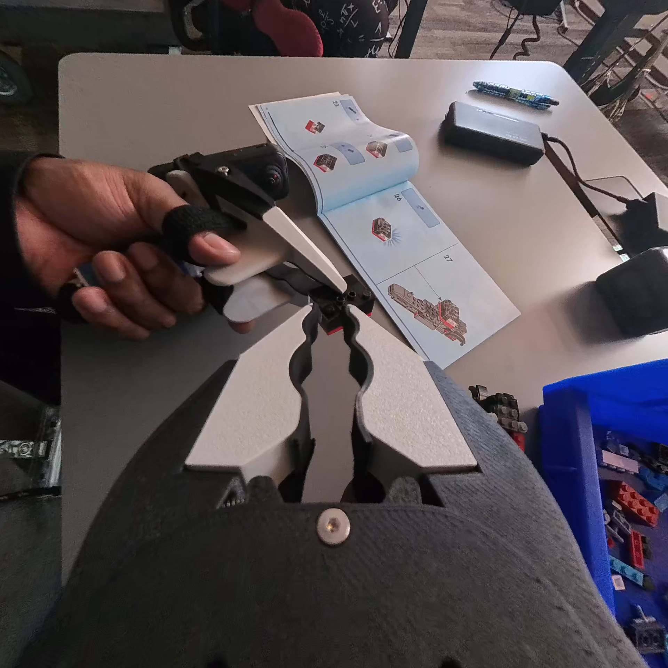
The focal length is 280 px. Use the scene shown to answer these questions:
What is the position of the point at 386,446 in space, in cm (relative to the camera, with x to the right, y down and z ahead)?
(1.3, 2.8, 6.9)

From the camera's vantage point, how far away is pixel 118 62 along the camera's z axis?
0.328 metres

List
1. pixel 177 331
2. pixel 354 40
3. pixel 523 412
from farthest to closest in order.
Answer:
pixel 354 40
pixel 523 412
pixel 177 331

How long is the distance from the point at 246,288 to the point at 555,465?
253 millimetres

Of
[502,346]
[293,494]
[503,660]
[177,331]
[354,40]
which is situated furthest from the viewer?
[354,40]

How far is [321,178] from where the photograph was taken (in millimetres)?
274

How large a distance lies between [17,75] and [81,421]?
1.948 meters

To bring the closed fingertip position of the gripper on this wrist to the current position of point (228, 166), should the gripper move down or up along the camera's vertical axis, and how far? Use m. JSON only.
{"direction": "up", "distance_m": 0.087}

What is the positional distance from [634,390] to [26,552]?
1.413 ft

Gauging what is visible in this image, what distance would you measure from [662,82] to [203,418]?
428.1 centimetres

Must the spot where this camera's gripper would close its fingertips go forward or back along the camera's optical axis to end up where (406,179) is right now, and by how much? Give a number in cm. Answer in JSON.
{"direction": "forward", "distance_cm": 16.6}

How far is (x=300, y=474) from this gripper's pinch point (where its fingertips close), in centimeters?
12.8

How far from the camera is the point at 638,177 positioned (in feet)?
1.351

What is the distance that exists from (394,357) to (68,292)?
18.5 centimetres

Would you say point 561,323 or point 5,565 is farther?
point 561,323

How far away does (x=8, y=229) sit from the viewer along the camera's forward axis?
14.1cm

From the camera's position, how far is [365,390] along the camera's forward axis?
0.085 metres

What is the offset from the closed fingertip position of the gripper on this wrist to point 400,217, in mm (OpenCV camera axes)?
(75, -113, 155)

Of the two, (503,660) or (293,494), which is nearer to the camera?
(503,660)

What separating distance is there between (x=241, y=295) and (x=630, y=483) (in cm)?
35.3

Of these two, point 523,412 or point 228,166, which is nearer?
point 228,166

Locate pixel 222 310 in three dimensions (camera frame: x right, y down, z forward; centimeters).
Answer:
(-7.7, -1.6, 19.4)

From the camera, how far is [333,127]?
34.3cm

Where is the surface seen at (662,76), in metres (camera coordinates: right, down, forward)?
(2.811, -2.207, 2.398)

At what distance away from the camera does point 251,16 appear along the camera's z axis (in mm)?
846

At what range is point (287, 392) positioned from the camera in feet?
0.273

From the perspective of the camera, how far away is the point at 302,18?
0.780 m
